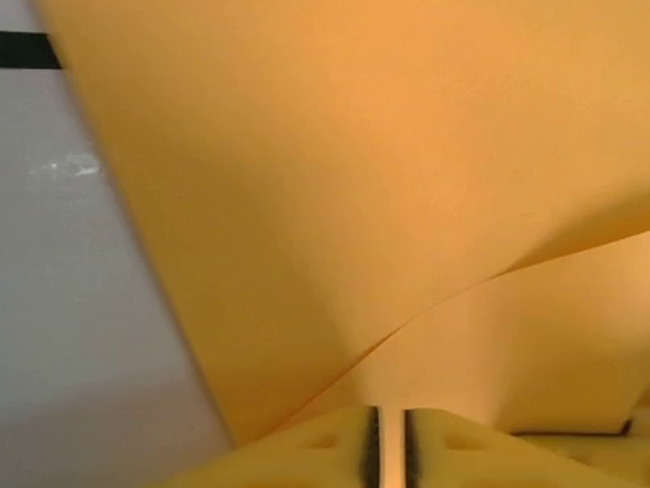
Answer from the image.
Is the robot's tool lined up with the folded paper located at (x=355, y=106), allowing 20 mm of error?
Nope

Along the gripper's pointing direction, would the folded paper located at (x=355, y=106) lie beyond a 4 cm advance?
Nope

